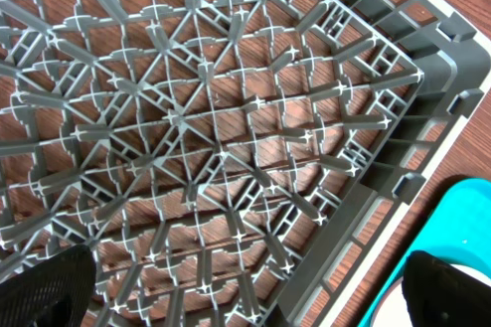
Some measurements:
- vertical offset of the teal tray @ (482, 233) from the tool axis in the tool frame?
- In gripper coordinates, the vertical correction needed to align with the teal tray @ (482, 233) is 20.8 cm down.
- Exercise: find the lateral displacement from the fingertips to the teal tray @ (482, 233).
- 30.2 cm right to line up with the teal tray.
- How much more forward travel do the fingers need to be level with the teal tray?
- Roughly 25.5 cm ahead of the tips.
